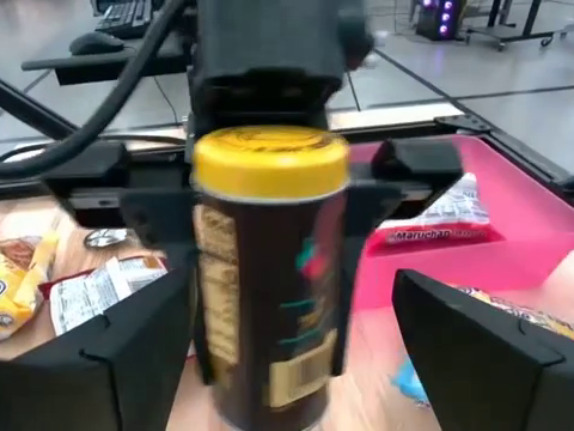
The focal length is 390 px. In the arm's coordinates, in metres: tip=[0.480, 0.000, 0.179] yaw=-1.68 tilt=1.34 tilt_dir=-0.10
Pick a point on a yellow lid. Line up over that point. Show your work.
Yellow lid: pixel (272, 165)
Where the gripper would land: (300, 366)
Offset right in the picture ≈ -0.007 m
Offset up in the picture ≈ 0.014 m
Picture right, in the arm's axes = (cos(yaw), sin(yaw)) = (cos(-1.68), sin(-1.68)) = (-0.109, -0.994)
Picture up, in the arm's axes = (-sin(yaw), cos(yaw)) = (0.994, -0.109)
Move = offset right × picture right + offset up × picture up = -0.007 × (-0.109, -0.994) + 0.014 × (0.994, -0.109) = (0.015, 0.005) m
Goal = tip + move = (0.480, 0.000) + (0.015, 0.005) = (0.495, 0.005) m
Distance to move = √(0.015² + 0.005²) = 0.016 m
Lined up before moving (within 0.02 m)? 0.016 < 0.02, so yes
